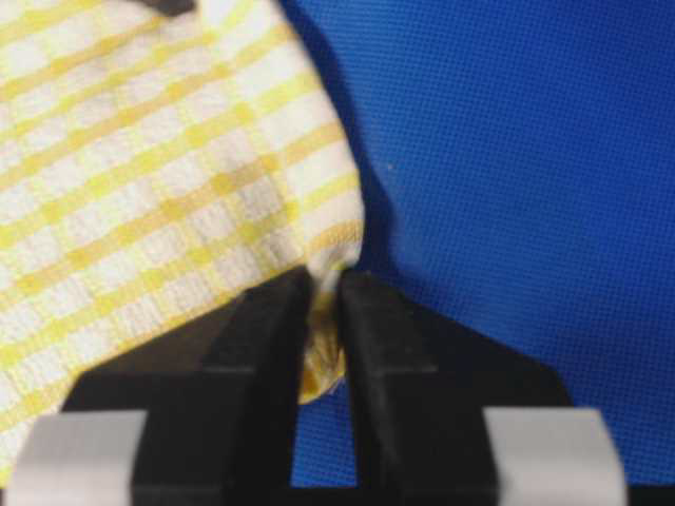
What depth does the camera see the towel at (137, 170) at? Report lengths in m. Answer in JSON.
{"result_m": 0.160}
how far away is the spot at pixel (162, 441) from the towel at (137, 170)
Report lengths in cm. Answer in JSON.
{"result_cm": 9.6}
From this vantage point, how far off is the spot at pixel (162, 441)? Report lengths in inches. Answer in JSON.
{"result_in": 3.1}
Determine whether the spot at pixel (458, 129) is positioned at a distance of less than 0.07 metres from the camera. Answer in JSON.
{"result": false}
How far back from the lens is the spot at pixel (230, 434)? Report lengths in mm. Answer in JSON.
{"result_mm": 80}
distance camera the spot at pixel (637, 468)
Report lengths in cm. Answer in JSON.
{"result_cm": 16.1}
